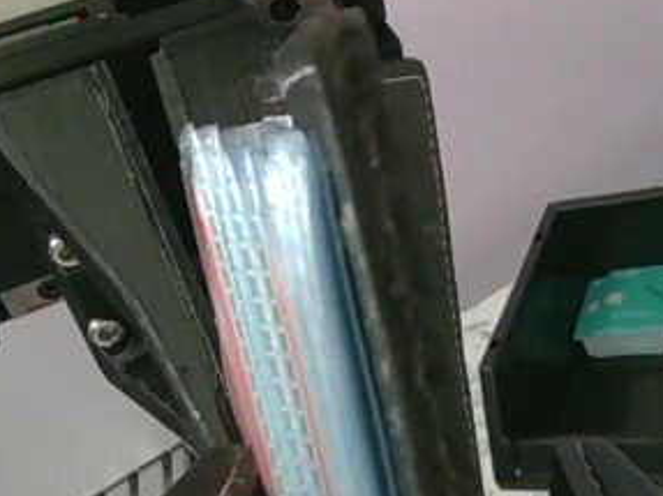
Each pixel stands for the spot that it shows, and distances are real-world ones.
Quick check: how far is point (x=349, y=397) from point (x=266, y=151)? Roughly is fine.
That's roughly 2 cm.
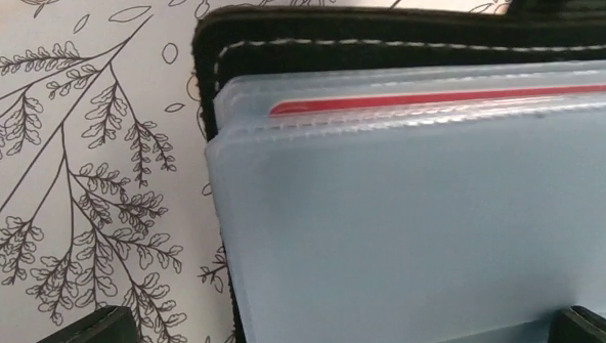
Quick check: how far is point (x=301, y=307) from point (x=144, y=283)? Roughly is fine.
That's roughly 5 cm.
